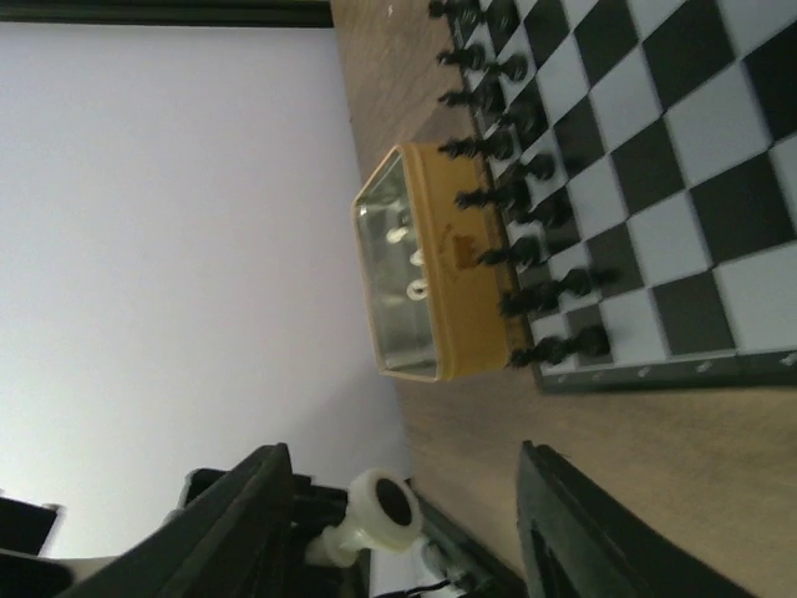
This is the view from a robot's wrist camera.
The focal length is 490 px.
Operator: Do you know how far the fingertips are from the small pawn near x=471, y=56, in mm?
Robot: 287
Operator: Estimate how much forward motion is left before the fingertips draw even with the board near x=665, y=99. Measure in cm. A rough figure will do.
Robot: 13
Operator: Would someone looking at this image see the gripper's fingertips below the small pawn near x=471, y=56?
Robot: yes
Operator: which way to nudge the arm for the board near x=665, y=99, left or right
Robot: right
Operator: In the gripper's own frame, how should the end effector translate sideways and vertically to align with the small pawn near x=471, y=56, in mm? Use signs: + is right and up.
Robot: [43, 81]
